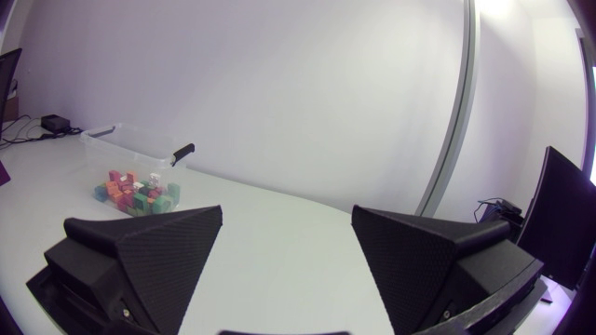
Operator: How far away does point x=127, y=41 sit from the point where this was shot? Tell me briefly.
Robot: The depth is 61.2 cm.
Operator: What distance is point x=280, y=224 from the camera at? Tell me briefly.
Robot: Its depth is about 58.5 cm.
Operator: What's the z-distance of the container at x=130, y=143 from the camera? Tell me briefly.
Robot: Its depth is about 49.1 cm.
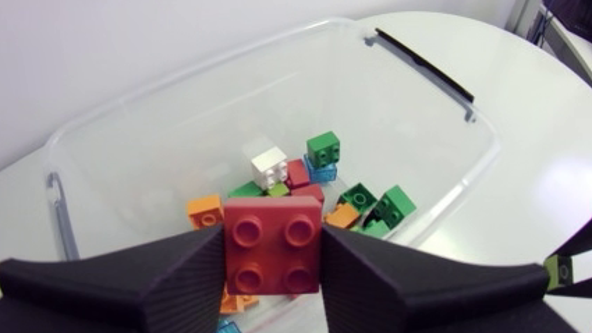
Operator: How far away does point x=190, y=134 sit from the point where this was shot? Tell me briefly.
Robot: The depth is 24.9 cm.
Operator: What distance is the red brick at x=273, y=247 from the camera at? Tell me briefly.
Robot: Its depth is about 9.6 cm.
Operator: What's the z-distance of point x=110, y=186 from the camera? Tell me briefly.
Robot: Its depth is about 22.3 cm.
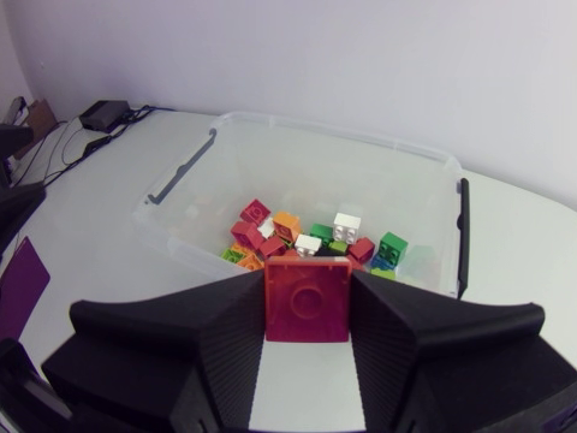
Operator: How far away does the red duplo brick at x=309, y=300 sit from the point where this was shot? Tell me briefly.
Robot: The depth is 9.3 cm.
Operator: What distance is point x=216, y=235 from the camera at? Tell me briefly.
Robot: Its depth is about 35.8 cm.
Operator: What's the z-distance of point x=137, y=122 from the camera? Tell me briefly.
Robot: Its depth is about 73.0 cm.
